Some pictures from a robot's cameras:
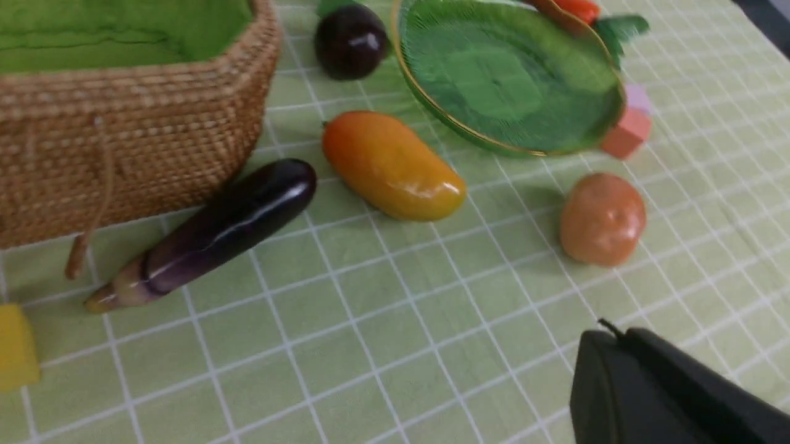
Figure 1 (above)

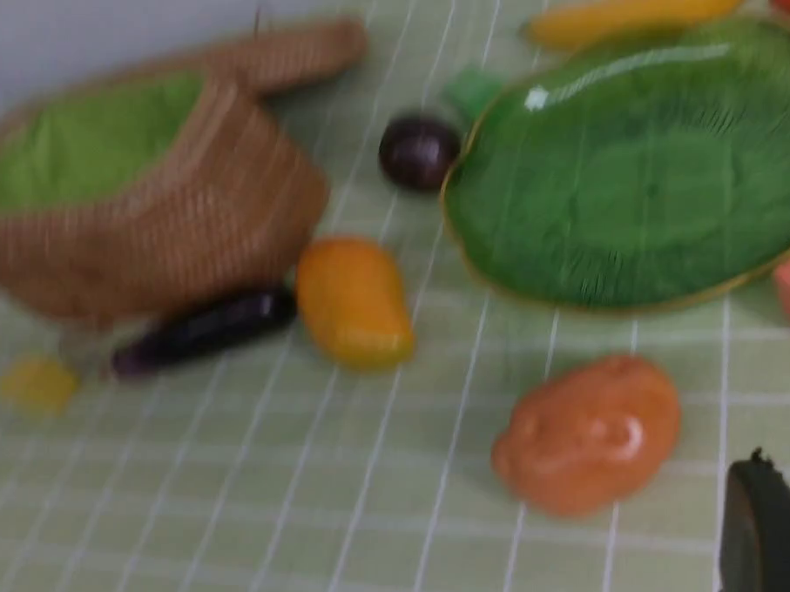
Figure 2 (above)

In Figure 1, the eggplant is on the left.
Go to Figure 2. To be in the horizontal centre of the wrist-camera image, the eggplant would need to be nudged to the right.
